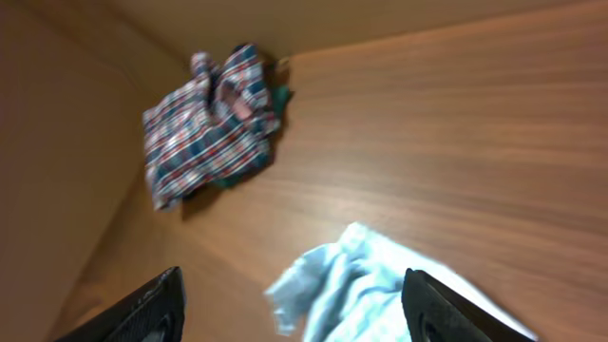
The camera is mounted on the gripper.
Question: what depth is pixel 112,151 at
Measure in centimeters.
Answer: 74.7

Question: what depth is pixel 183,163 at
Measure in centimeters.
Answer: 48.8

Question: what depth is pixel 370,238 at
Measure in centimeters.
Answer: 30.5

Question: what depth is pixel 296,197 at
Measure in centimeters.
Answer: 41.2

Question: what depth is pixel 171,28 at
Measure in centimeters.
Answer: 67.3

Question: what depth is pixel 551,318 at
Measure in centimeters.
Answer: 21.4

